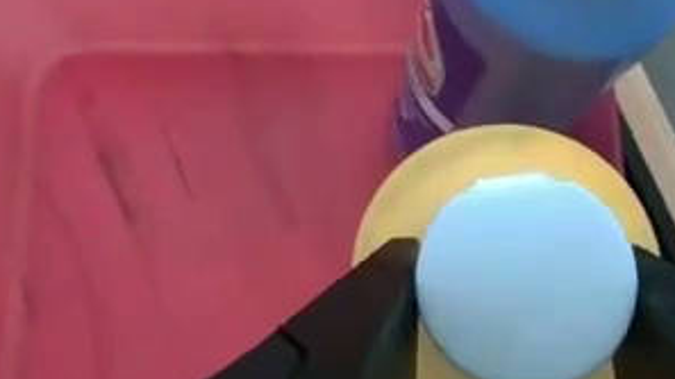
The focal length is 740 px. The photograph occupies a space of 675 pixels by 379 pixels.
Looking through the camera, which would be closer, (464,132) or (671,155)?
(464,132)

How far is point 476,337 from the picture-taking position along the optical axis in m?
0.090

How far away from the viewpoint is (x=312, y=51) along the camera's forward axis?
26.7 cm

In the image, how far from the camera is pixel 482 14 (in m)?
0.127

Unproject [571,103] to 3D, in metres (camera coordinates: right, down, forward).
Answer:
(0.048, -0.018, 0.146)

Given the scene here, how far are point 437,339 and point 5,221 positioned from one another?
0.200 meters

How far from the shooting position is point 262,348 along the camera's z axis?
0.075m

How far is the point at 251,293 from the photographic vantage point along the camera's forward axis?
0.827ft

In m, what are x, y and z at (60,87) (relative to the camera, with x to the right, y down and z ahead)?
(-0.092, -0.035, 0.264)

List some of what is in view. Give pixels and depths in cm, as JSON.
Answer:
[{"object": "blue bottle", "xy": [555, 5], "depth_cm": 12.1}, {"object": "white cap", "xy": [528, 287], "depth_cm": 8.9}]

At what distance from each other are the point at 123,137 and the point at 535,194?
0.197 meters

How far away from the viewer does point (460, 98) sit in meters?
0.163

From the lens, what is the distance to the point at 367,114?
0.264m

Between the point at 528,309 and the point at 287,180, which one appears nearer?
the point at 528,309

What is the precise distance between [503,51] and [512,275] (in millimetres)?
57

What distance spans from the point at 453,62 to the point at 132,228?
0.143 meters

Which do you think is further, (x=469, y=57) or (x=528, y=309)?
(x=469, y=57)

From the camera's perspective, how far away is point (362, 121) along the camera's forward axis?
10.38 inches
